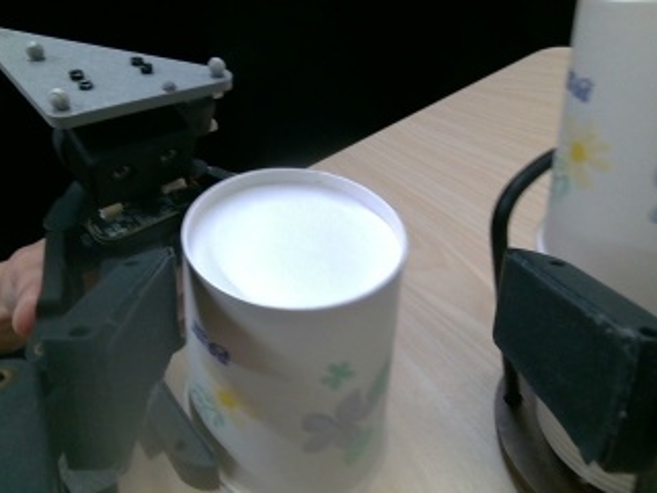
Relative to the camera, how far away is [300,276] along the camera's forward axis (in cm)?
9.5

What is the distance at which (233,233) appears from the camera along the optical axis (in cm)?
10.4

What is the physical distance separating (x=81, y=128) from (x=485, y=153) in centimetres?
36.5

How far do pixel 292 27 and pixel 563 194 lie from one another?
767mm

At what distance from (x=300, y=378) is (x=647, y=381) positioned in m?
0.060

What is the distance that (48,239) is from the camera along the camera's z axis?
158 millimetres

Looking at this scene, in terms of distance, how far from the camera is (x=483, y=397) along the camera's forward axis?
240mm

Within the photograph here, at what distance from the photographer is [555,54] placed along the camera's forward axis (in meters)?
0.546

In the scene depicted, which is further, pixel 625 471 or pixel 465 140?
pixel 465 140

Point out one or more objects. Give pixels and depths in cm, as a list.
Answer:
- cup [294,329]: 8.8 cm

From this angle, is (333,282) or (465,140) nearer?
(333,282)

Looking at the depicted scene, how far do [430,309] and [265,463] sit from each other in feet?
0.664

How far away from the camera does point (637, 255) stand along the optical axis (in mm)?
120

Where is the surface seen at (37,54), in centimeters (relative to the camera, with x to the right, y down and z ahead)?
(-10.3, -6.8, 15.0)

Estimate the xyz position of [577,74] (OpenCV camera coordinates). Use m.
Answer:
(0.064, -0.044, 0.118)

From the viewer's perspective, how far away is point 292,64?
2.705ft

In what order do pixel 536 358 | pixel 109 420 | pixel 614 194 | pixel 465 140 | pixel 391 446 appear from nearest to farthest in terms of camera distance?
pixel 109 420 → pixel 536 358 → pixel 614 194 → pixel 391 446 → pixel 465 140

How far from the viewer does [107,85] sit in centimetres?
14.9
